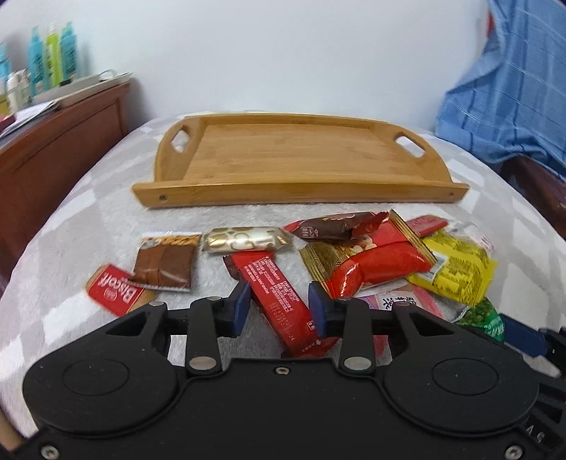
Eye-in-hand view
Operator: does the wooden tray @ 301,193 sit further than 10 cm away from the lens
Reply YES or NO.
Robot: YES
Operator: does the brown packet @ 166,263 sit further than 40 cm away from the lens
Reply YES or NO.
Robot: NO
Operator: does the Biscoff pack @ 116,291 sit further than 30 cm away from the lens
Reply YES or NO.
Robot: NO
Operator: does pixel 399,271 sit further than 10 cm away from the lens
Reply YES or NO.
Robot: YES
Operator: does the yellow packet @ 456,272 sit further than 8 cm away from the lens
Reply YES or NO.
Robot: YES
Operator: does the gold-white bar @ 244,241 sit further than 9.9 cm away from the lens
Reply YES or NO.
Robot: YES
